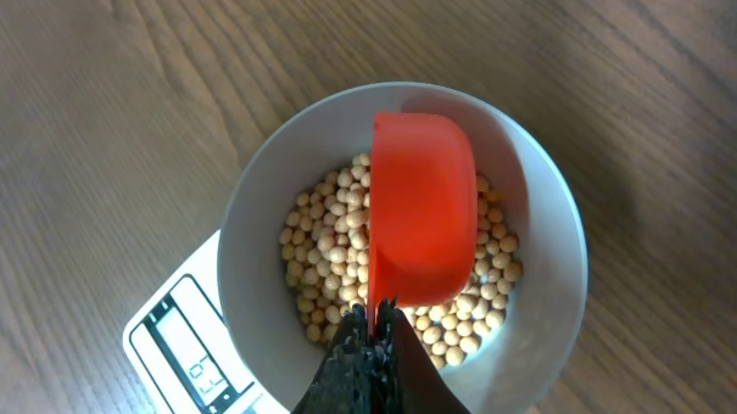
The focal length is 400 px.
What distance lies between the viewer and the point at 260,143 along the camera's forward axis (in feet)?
0.781

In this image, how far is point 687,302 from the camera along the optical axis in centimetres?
18.3

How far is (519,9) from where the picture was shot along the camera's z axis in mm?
223

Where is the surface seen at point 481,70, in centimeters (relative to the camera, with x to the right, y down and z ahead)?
(6.3, -7.7, 22.1)

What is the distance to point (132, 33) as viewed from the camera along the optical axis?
0.273m

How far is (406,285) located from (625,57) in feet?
0.620

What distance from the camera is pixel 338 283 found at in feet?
0.523

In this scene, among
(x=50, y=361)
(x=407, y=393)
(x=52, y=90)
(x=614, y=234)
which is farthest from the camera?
(x=52, y=90)

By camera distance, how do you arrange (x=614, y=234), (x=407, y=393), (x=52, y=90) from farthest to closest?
1. (x=52, y=90)
2. (x=614, y=234)
3. (x=407, y=393)

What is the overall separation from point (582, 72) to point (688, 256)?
104mm

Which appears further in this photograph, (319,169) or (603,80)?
(603,80)

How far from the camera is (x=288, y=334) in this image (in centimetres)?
15.5

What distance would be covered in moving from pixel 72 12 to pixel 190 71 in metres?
0.120

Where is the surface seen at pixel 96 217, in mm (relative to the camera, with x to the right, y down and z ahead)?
(-176, 7, 251)

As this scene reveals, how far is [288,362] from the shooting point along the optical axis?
143 millimetres

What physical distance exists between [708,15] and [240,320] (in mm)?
268

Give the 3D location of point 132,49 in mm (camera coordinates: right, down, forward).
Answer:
(-165, -110, 270)

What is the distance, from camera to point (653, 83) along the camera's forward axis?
0.203m

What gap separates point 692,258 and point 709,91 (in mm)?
84

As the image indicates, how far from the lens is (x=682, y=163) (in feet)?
0.634

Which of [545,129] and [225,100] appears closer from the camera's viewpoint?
[545,129]

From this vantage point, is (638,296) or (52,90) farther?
(52,90)

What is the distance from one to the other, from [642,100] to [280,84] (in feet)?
0.656
